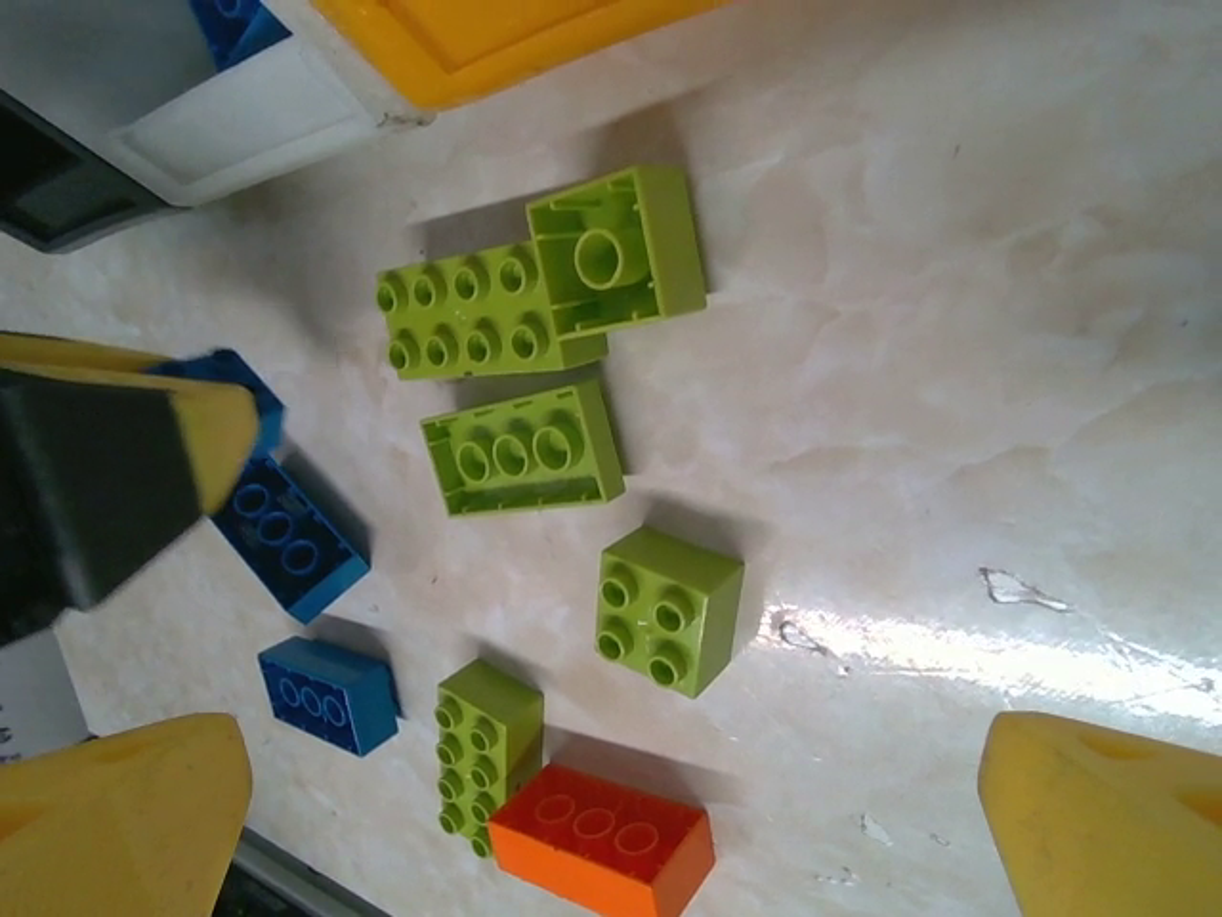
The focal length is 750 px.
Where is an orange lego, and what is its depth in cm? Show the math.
Pixel: (621, 851)
Edge pixels: (496, 814), (704, 878)
Size in pixels = sqrt((704 - 496)^2 + (878 - 814)^2) = 218 px
Physical size ≈ 6.8 cm
Distance from the camera = focal length * physical size / size in pixels = 750 * 6.8 / 218 = 23.4 cm
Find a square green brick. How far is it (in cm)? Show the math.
Pixel: (669, 591)
Edge pixels: (600, 587), (733, 635)
Size in pixels = sqrt((733 - 600)^2 + (635 - 587)^2) = 141 px
Physical size ≈ 3.7 cm
Distance from the camera = focal length * physical size / size in pixels = 750 * 3.7 / 141 = 19.7 cm
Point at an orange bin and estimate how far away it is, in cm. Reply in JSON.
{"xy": [447, 52], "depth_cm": 15.3}
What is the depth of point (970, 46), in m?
0.133
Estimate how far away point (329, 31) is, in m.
0.154
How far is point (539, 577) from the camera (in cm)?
23.8
